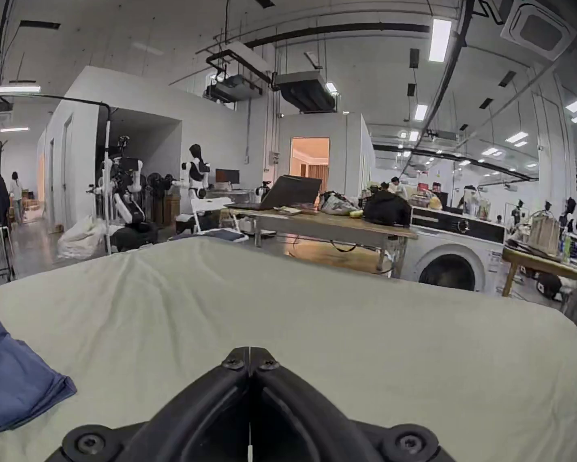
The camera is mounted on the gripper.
What distance separates the spot at pixel (428, 159) from the camera?
Approximately 6.60 m
I'd like to know which is nearer the camera: the spot at pixel (116, 73) or the spot at pixel (77, 86).
The spot at pixel (77, 86)
Give me the depth of the spot at pixel (229, 286).
Approximately 0.61 m
